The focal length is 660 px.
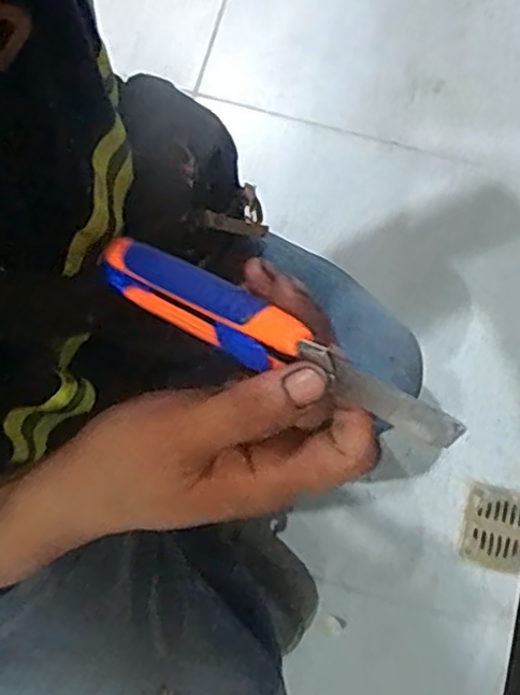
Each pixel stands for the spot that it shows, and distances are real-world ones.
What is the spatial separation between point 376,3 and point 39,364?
91.1 cm

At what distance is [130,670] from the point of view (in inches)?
14.49

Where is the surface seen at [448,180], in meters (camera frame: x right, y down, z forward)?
(0.272, -0.241, 0.930)

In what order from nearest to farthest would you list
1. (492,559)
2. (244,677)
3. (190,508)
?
(190,508), (244,677), (492,559)

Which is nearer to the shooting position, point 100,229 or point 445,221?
point 100,229

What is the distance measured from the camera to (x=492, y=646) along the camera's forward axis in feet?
2.77

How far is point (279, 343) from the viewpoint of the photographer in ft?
0.84

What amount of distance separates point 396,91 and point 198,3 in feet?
1.12

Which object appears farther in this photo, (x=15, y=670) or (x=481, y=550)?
(x=481, y=550)

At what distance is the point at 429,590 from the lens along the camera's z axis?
0.84 metres

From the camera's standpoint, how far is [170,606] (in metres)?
0.40

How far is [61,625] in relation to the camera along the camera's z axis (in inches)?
15.32

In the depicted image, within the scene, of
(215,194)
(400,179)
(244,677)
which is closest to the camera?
(244,677)

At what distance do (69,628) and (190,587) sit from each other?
7.3 centimetres

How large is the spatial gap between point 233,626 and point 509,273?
0.66 metres

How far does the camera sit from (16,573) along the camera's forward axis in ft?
0.99

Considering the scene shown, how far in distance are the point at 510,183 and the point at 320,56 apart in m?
0.35

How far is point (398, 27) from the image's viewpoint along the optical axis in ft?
3.33

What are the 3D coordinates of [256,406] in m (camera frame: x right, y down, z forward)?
(-0.001, 0.022, 0.251)

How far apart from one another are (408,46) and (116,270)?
0.85 meters

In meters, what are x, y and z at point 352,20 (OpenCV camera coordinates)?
(0.147, -0.514, 1.023)

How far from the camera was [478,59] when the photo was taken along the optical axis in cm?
100.2
